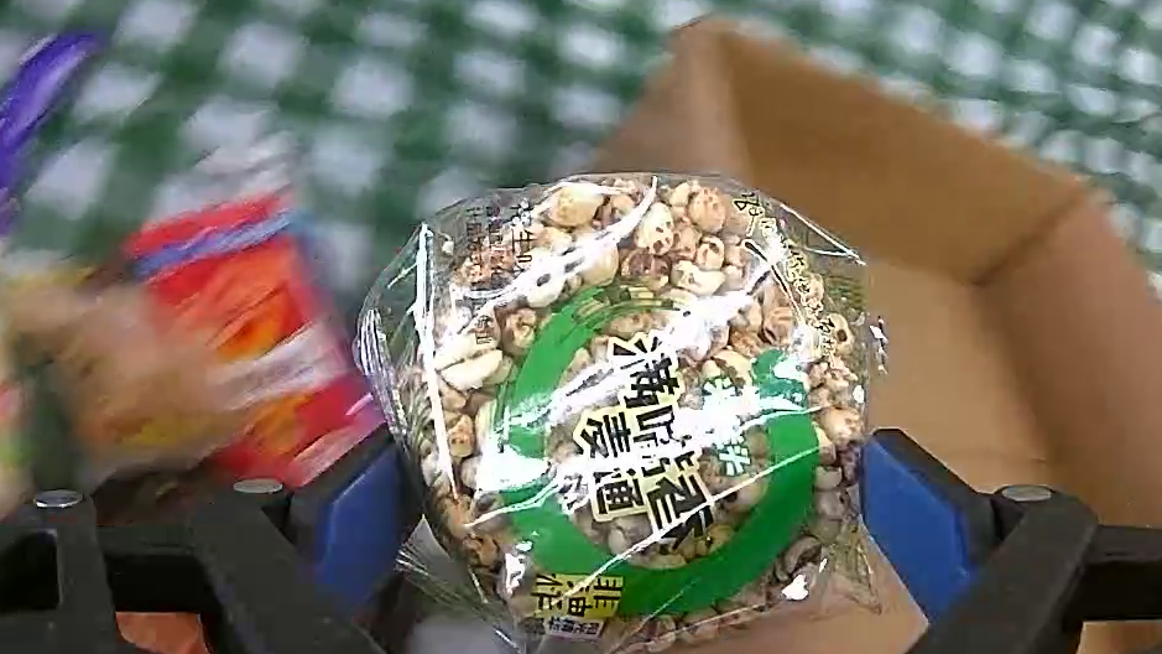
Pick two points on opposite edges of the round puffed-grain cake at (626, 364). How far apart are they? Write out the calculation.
Real size ≈ 7.6 cm
Opposite edges: (588, 172), (682, 645)
Size in pixels = √((682 − 588)² + (645 − 172)²) = 482 px
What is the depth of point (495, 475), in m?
0.125
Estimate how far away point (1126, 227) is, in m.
0.810
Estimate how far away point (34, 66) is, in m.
0.335
